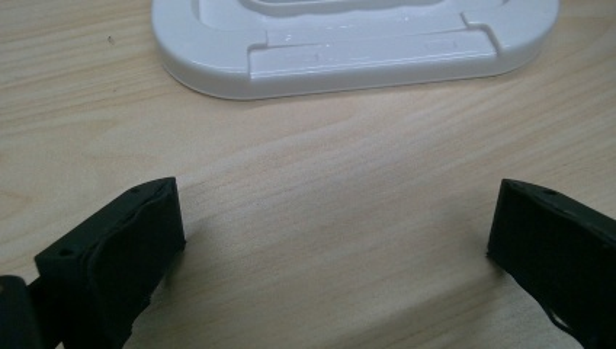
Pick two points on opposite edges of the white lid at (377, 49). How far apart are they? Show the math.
True size ≈ 14.5 cm
Edges: (160, 49), (538, 49)
Size in the image = 538 − 160 = 378 px
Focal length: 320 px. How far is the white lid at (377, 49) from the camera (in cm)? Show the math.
Depth = focal length × true size / size in the image = 320 × 14.5 / 378 = 12.3 cm
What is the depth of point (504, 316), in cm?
8.8
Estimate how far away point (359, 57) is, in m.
0.116
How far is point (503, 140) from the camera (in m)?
0.113
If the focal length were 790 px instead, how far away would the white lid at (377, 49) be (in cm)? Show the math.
Depth = focal length × true size / size in the image = 790 × 14.5 / 378 = 30.3 cm
